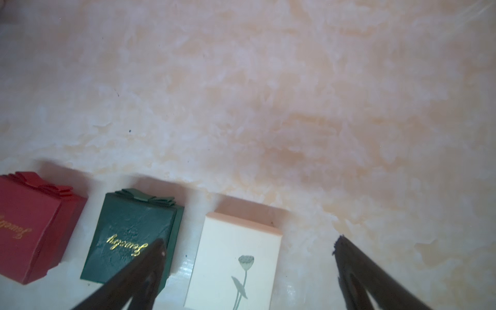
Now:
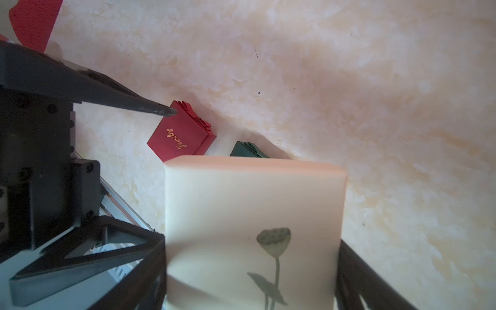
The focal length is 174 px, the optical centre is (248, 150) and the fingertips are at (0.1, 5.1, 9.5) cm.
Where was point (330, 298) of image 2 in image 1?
out of view
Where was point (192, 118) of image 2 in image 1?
[34, 188]
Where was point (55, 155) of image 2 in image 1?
out of view
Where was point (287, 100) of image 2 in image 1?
[162, 130]
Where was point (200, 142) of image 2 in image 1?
[53, 216]
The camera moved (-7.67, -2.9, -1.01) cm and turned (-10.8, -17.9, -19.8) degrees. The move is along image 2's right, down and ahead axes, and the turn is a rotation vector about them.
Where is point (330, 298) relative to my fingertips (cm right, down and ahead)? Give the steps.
In image 1: out of view, so can't triangulate
Depth by eye ≈ 7.8 cm
Right of the camera ≈ 3.7 cm
Down from the camera ≈ 6.3 cm
From the fingertips = (right, down, depth) - fingertips = (3.7, 6.3, 7.8) - (0.1, 5.1, 9.5) = (3.6, 1.2, -1.7) cm
Is that point where the fingertips would close? maybe
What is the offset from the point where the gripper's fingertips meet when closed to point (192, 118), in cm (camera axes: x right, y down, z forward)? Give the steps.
In image 1: (34, 188)
Lens distortion: small
Without the rotation = (34, 188) rotated by (10.8, 17.9, 19.8) degrees = (138, 101)
Shift in x = 138 - 192 = -54 px
Pixels from centre = 138 - 248 = -110 px
Depth = (focal length * move right - pixels from centre * move ahead) / shift = (174 * (-7.67) - (-110) * (-1.01)) / (-54) = (-1334.58 - 111.1) / (-54) = -1445.68 / (-54) = 26.8 cm
Right of the camera ≈ -8.6 cm
Down from the camera ≈ -4.6 cm
From the fingertips = (right, down, depth) - fingertips = (-8.6, -4.6, 26.8) - (0.1, 5.1, 9.5) = (-8.7, -9.7, 17.3) cm
Is that point where the fingertips would close? no
